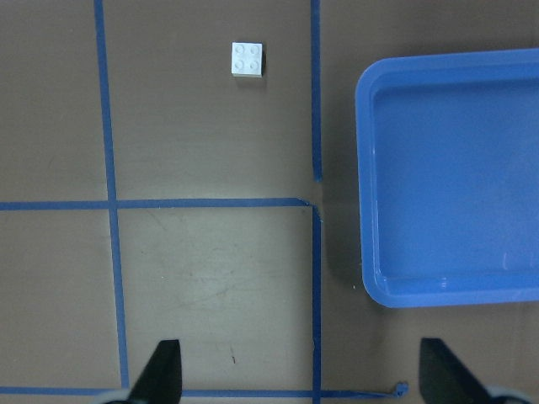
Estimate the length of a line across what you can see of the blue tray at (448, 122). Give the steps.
Real span ≈ 25.2 cm
Edge pixels: (446, 55), (456, 304)
Span in pixels = √((456 − 446)² + (304 − 55)²) = 249 px
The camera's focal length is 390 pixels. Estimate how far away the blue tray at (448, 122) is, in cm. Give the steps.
Depth = focal length × real span ÷ span in pixels = 390 × 25.2 ÷ 249 = 39.5 cm
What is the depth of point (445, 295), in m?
0.411
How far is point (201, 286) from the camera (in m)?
0.455
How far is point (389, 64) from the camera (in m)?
0.374
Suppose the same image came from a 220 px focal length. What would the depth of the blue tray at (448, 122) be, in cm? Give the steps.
Depth = focal length × real span ÷ span in pixels = 220 × 25.2 ÷ 249 = 22.3 cm
